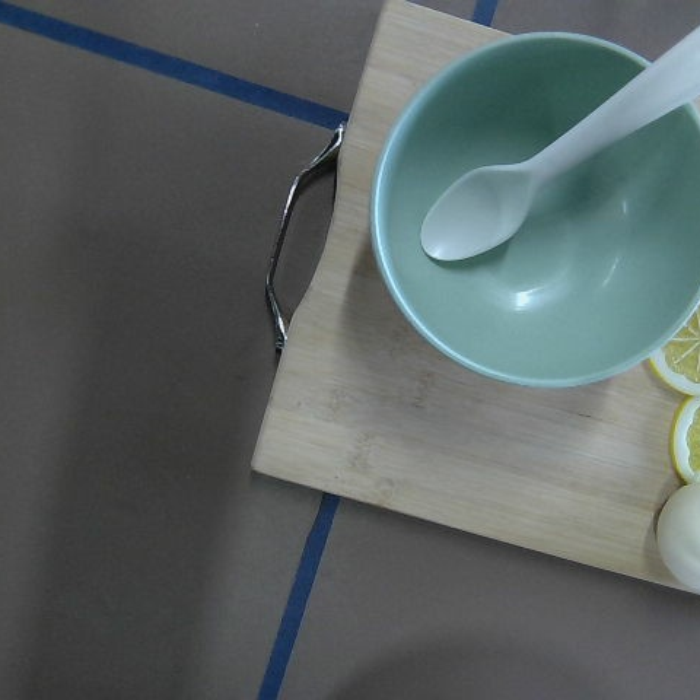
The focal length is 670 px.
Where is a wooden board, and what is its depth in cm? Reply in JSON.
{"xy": [560, 473], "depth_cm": 33.6}
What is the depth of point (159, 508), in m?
0.338
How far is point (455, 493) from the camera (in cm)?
33.5
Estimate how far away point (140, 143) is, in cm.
32.9
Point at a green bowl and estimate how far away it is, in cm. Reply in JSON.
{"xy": [608, 266], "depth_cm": 29.8}
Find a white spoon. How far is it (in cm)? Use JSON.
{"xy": [483, 210], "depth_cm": 29.3}
